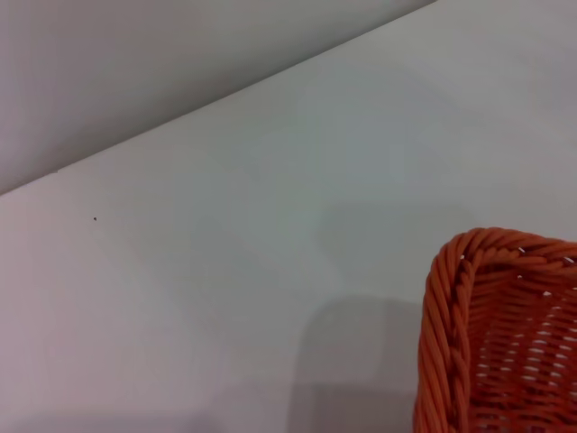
The distance from the camera to the spot at pixel x=325, y=327 is 31.8 cm.
The scene depth at the spot at pixel x=417, y=160 is 39.9 cm.
The range from the camera to the spot at pixel x=499, y=202 is 37.5 cm.
Along the depth axis, the spot at pixel x=76, y=155 lies beyond the spot at pixel x=24, y=99 by 6.5 cm.
